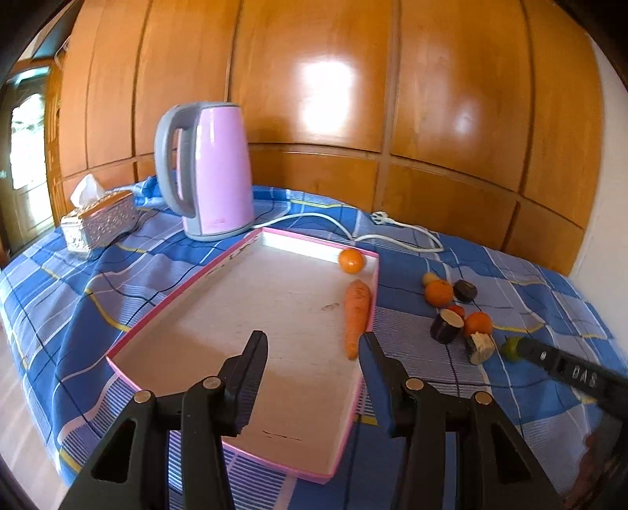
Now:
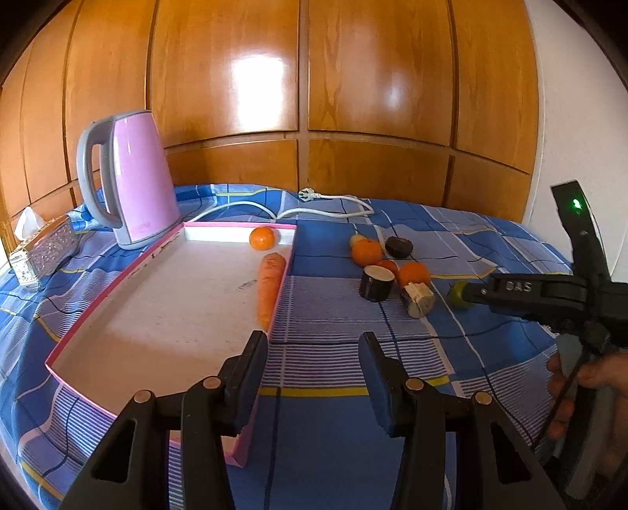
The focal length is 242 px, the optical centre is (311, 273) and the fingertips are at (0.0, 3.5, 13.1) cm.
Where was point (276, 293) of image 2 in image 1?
[365, 325]
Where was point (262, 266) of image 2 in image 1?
[350, 293]
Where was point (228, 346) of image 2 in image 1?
[313, 369]
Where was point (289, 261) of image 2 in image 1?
[375, 292]
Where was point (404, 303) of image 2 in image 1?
[467, 349]
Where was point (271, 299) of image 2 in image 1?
[361, 330]
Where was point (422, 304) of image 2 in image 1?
[483, 353]
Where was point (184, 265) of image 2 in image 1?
[263, 273]
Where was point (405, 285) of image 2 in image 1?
[471, 333]
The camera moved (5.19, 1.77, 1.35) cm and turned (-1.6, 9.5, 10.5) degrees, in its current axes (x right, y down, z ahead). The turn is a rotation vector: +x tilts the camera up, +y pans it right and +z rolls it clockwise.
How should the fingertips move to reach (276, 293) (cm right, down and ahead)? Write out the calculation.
In image 1: (365, 325)
Lens distortion: small
Without the rotation = (365, 325) rotated by (1.6, -9.5, -10.5) degrees = (332, 310)
Shift in x = 332 − 276 = 56 px
Pixels from centre = 332 − 311 = 21 px
Depth = (focal length × move right − pixels from centre × move ahead) ÷ shift = (242 × 5.19 − 21 × 1.35) ÷ 56 = (1255.98 − 28.35) ÷ 56 = 1227.63 ÷ 56 = 21.9 cm
Right of the camera = (x − centre x) × depth ÷ focal length = (276 − 311) × 21.9 ÷ 242 = -3.2 cm
Down from the camera = (y − centre y) × depth ÷ focal length = (293 − 273) × 21.9 ÷ 242 = 1.8 cm
Offset = (right, down, depth) − fingertips = (-3.2, 1.8, 21.9) − (0.0, 3.5, 13.1) = (-3.2, -1.7, 8.8) cm
Between the fingers? no
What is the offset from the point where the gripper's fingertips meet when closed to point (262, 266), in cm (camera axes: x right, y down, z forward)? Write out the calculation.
In image 1: (350, 293)
Lens distortion: small
Without the rotation = (350, 293) rotated by (1.6, -9.5, -10.5) degrees = (312, 282)
Shift in x = 312 − 262 = 50 px
Pixels from centre = 312 − 311 = 1 px
Depth = (focal length × move right − pixels from centre × move ahead) ÷ shift = (242 × 5.19 − 1 × 1.35) ÷ 50 = (1255.98 − 1.35) ÷ 50 = 1254.63 ÷ 50 = 25.1 cm
Right of the camera = (x − centre x) × depth ÷ focal length = (262 − 311) × 25.1 ÷ 242 = -5.1 cm
Down from the camera = (y − centre y) × depth ÷ focal length = (266 − 273) × 25.1 ÷ 242 = -0.7 cm
Offset = (right, down, depth) − fingertips = (-5.1, -0.7, 25.1) − (0.0, 3.5, 13.1) = (-5.1, -4.2, 12.0) cm
Between the fingers? no
